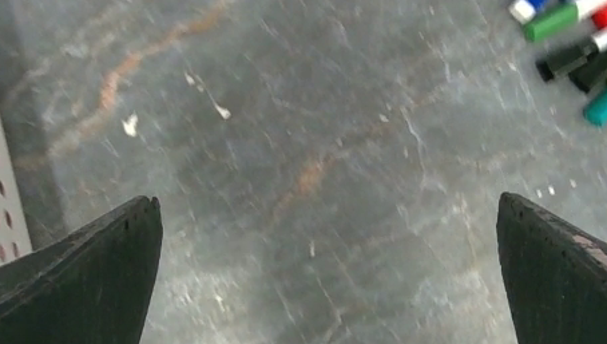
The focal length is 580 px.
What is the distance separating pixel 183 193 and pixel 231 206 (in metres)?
0.026

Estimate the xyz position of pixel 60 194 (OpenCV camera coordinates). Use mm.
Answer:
(-122, 11, 299)

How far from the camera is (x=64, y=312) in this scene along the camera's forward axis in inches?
3.91

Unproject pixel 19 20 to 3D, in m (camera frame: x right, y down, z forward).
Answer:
(-0.146, -0.078, 0.300)

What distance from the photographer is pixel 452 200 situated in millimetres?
312

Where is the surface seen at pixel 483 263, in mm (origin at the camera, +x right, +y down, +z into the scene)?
(98, 49, 312)

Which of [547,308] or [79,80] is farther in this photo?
[79,80]

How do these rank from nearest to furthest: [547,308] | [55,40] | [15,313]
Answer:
[15,313] → [547,308] → [55,40]

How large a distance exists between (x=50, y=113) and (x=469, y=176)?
0.223 m

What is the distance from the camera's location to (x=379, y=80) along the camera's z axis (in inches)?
12.25

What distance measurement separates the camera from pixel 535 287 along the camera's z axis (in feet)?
0.388

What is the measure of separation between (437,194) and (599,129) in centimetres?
10.2

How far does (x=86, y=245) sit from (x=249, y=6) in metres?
0.224

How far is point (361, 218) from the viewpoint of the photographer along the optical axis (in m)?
0.309

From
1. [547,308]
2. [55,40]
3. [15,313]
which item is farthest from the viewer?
[55,40]

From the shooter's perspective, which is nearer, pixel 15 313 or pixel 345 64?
pixel 15 313

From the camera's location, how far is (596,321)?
91 millimetres

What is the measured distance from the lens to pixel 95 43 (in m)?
0.302

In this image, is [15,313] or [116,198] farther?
[116,198]

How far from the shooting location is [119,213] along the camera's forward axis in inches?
5.06

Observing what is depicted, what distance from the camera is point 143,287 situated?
5.48 inches

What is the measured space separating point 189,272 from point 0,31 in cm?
15.7
